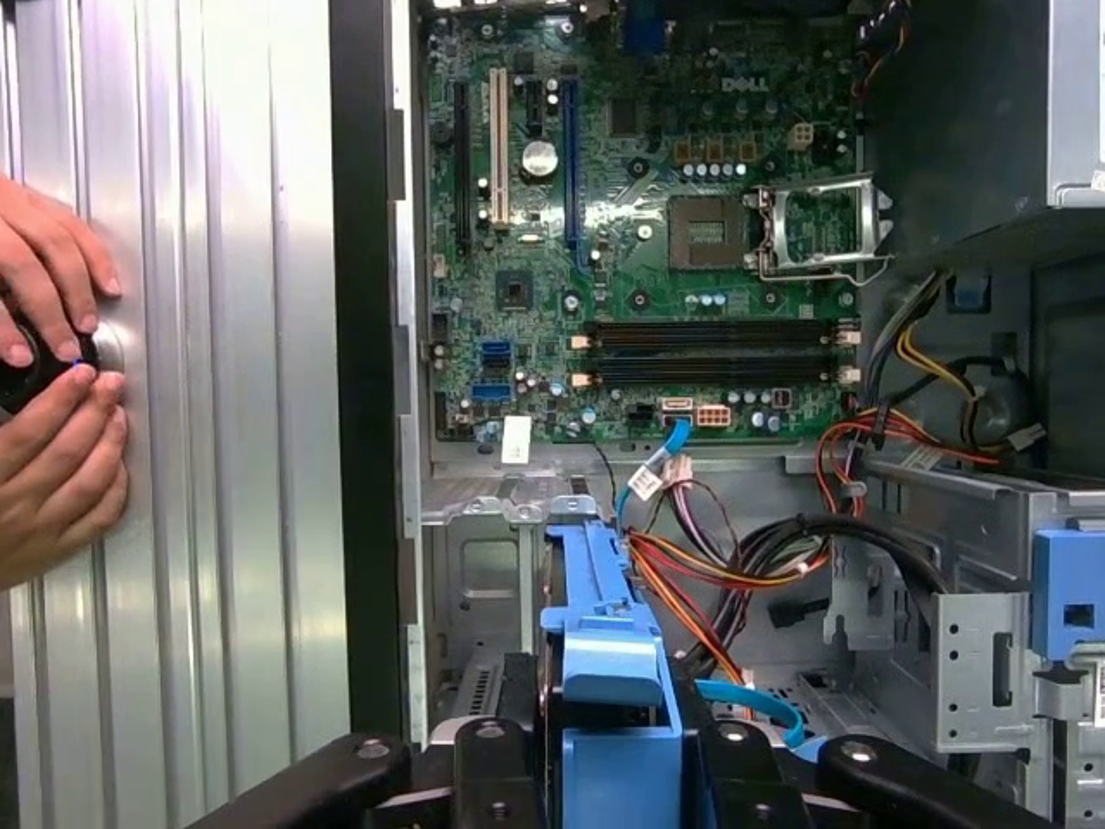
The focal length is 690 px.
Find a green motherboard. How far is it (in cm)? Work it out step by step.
Pixel: (599, 303)
Opposite edges: (641, 57), (641, 436)
Span in the image = 436 - 57 = 379 px
Physical span ≈ 21.3 cm
Distance = focal length * physical span / span in the image = 690 * 21.3 / 379 = 38.8 cm
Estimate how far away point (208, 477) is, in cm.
41.2
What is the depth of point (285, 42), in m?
0.401
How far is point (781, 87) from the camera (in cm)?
38.2
